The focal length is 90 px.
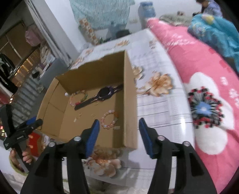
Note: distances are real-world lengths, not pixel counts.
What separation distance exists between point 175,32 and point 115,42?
40.7 centimetres

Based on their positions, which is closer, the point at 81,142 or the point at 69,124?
the point at 81,142

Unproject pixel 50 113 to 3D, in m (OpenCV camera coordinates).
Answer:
(-0.257, 0.056, 0.273)

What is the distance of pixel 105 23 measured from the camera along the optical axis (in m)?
1.509

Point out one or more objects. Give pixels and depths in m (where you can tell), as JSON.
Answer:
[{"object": "floral table", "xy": [158, 101], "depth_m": 0.219}, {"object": "pink quilt", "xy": [201, 89]}, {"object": "black watch", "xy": [103, 94], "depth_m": 0.291}, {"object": "pink bead bracelet", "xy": [109, 119]}, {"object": "colourful bead necklace", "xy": [79, 98]}, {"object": "open cardboard box", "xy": [130, 95]}]

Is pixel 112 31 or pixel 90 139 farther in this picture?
pixel 112 31

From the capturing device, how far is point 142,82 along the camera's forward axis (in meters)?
0.278

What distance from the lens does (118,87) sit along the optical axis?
0.980 ft

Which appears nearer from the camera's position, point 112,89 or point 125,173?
point 125,173

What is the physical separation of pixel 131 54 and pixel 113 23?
1812 mm

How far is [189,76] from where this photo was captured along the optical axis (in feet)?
0.663

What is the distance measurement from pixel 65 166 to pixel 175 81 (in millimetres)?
445

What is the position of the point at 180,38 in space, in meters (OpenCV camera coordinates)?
(0.300, -0.294, 0.301)

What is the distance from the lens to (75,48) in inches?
60.79

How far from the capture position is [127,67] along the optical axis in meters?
0.196

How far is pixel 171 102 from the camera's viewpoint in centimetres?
19.9

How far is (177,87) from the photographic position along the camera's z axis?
0.213 metres

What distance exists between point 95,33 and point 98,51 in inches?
67.96
